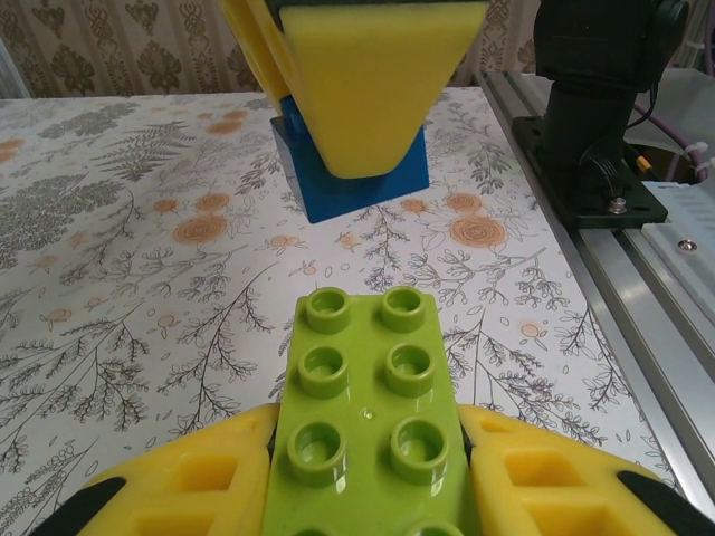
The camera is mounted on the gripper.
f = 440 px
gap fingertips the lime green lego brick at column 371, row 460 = 26 millimetres
